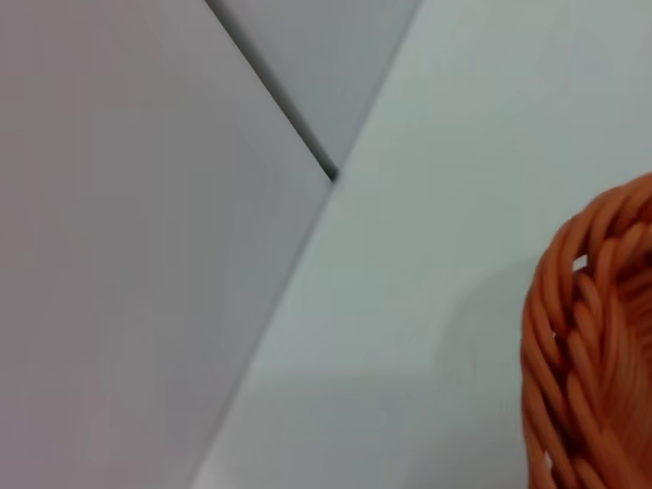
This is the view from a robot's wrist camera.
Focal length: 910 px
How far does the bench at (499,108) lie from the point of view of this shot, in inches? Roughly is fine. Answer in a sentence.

Along the camera's viewing axis, the bench at (499,108) is 12 inches out.

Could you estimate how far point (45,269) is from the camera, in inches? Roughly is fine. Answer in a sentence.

Point (45,269) sits 8 inches from the camera.

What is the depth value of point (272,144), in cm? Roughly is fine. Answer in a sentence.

The z-distance from the camera to point (272,144) is 27 centimetres.

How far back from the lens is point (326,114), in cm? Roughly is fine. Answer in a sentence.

The range from the camera to point (326,114) is 29 centimetres.

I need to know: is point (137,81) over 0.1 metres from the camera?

yes

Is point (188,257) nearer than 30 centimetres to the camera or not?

yes

